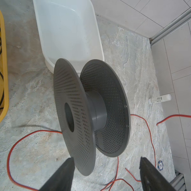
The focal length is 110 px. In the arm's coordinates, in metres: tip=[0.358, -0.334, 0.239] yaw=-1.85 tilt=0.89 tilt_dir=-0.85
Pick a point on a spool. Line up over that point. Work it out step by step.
Spool: at (98, 109)
Where the gripper would land: (57, 142)
Gap right in the picture ~ 0.038 m
Gap up in the picture ~ 0.062 m
Picture right, in the arm's axes = (cos(yaw), sin(yaw)) = (cos(-1.85), sin(-1.85)) = (-0.276, -0.961)
Picture up, in the arm's axes = (-sin(yaw), cos(yaw)) = (0.961, -0.276)
Move = gap right * picture right + gap up * picture up = 0.038 * (-0.276, -0.961) + 0.062 * (0.961, -0.276) = (0.049, -0.054) m
Target = tip + move = (0.358, -0.334) + (0.049, -0.054) = (0.407, -0.388) m
Distance to move = sqrt(0.049**2 + (-0.054)**2) = 0.073 m
Lined up to begin with (within 0.02 m)? 0.073 >= 0.02, so no
